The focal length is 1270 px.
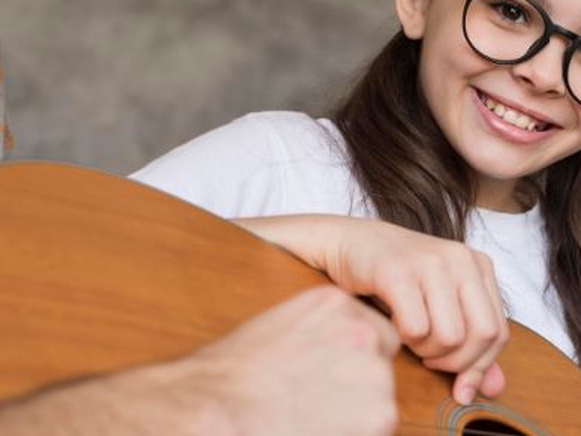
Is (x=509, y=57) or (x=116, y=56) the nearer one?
(x=509, y=57)

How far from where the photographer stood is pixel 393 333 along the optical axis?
106 cm

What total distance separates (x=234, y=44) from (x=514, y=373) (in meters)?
3.13

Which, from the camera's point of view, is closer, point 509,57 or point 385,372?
point 385,372

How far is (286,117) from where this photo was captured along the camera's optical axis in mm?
1718

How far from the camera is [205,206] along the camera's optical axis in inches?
60.7

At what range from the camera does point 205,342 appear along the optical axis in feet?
3.24

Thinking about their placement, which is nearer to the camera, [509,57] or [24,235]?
[24,235]

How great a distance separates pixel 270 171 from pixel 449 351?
48cm

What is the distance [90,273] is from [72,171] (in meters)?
0.13

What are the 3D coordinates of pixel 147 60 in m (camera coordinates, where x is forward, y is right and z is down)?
(4.25, -0.48, -0.53)

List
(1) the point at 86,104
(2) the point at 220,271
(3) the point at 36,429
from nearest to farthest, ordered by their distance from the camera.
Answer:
(3) the point at 36,429, (2) the point at 220,271, (1) the point at 86,104

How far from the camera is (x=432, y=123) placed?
1813mm

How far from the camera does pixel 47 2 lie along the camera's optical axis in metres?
4.17

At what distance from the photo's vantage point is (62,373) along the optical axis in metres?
0.84

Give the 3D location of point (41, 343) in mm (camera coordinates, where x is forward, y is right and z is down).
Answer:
(843, -166, 84)

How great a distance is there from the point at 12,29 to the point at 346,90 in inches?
90.3

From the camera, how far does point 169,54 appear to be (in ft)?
14.0

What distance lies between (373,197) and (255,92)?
2.71 m

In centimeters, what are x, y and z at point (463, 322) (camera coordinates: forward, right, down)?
(121, 16, 10)

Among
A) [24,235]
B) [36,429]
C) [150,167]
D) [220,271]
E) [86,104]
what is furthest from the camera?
[86,104]

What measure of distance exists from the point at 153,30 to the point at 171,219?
10.7ft

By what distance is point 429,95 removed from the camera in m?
1.78
